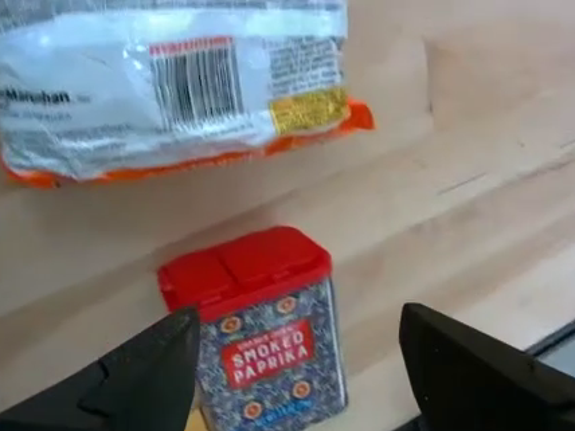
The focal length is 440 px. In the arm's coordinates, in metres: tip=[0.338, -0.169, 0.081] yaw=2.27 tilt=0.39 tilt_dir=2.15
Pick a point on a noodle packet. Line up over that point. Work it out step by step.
Noodle packet: pixel (172, 81)
Spot straight below the gripper: (206, 213)
Gap right in the picture: about -0.016 m
Gap up in the picture: about 0.055 m
Picture right, in the arm's axes = (cos(yaw), sin(yaw)) = (cos(2.27), sin(2.27)) = (-0.644, 0.765)
Picture up, in the arm's axes = (-sin(yaw), cos(yaw)) = (-0.765, -0.644)
Move = gap right * picture right + gap up * picture up = -0.016 * (-0.644, 0.765) + 0.055 * (-0.765, -0.644) = (-0.032, -0.048) m
New position = tip + move = (0.338, -0.169) + (-0.032, -0.048) = (0.306, -0.217) m
Length of the move = sqrt((-0.032)^2 + (-0.048)^2) = 0.058 m
Lined up to begin with (within 0.02 m)? 0.058 >= 0.02, so no
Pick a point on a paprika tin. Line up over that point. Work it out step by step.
Paprika tin: pixel (259, 337)
Spot straight below the gripper: (206, 213)
Gap right in the picture: about 0.008 m
Gap up in the picture: about -0.038 m
Picture right, in the arm's axes = (cos(yaw), sin(yaw)) = (cos(2.27), sin(2.27)) = (-0.644, 0.765)
Picture up, in the arm's axes = (-sin(yaw), cos(yaw)) = (-0.765, -0.644)
Move = gap right * picture right + gap up * picture up = 0.008 * (-0.644, 0.765) + (-0.038) * (-0.765, -0.644) = (0.024, 0.031) m
New position = tip + move = (0.338, -0.169) + (0.024, 0.031) = (0.362, -0.138) m
Length of the move = sqrt(0.024^2 + 0.031^2) = 0.039 m
Lined up to begin with (within 0.02 m)? 0.039 >= 0.02, so no
